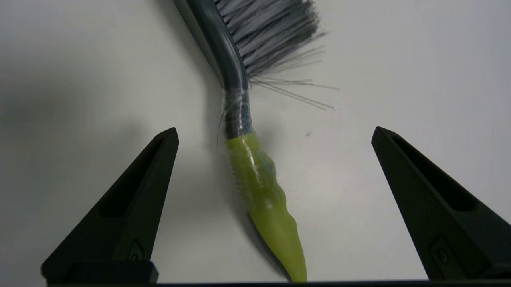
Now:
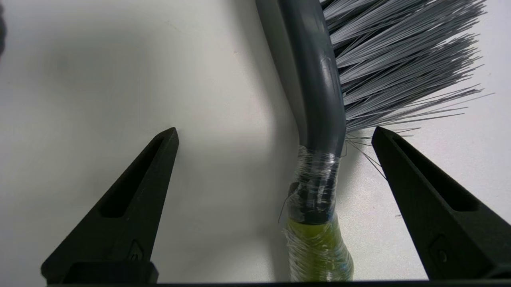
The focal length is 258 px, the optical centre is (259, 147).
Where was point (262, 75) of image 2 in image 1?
[189, 51]
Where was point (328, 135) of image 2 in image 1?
[235, 76]
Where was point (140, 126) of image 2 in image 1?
[104, 101]
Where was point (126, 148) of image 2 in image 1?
[96, 119]
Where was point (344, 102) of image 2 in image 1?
[241, 53]
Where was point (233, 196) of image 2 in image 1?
[185, 141]
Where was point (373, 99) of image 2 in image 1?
[260, 49]
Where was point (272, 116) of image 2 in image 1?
[202, 79]
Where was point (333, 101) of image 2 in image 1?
[232, 53]
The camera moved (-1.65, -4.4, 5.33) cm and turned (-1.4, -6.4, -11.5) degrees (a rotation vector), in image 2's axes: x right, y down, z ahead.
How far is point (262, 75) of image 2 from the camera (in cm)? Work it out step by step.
Match in image 1: (189, 51)
Lens distortion: small
With the camera's turn undone = (189, 51) rotated by (1.4, 6.4, 11.5) degrees = (239, 37)
Parallax in y = 37 − 75 = -38 px
Pixels from centre = 37 − 147 = -110 px
Depth = (focal length × move down − pixels from centre × move ahead) ÷ parallax = (258 × (-4.4) − (-110) × 5.33) ÷ (-38) = (-1135.2 − (-586.3)) ÷ (-38) = -548.9 ÷ (-38) = 14.4 cm
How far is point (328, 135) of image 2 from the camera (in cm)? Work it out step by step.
Match in image 1: (235, 76)
Lens distortion: small
With the camera's turn undone = (235, 76) rotated by (1.4, 6.4, 11.5) degrees = (279, 69)
Parallax in y = 69 − 135 = -66 px
Pixels from centre = 69 − 147 = -78 px
Depth = (focal length × move down − pixels from centre × move ahead) ÷ parallax = (258 × (-4.4) − (-78) × 5.33) ÷ (-66) = (-1135.2 − (-415.74)) ÷ (-66) = -719.46 ÷ (-66) = 10.9 cm
